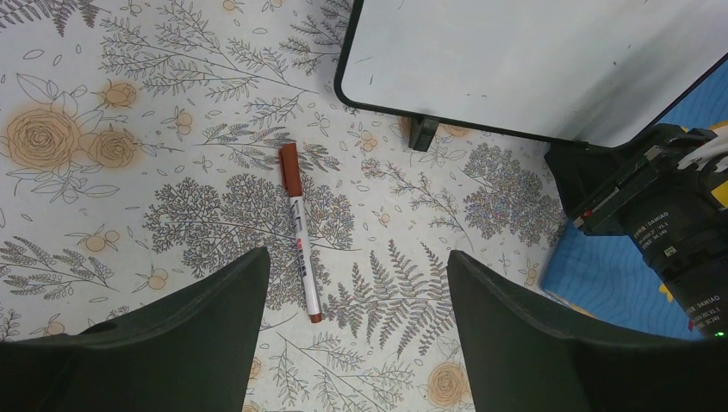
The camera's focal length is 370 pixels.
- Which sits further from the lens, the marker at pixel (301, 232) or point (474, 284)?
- the marker at pixel (301, 232)
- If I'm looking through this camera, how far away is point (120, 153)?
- 261 millimetres
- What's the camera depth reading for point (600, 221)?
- 286 millimetres
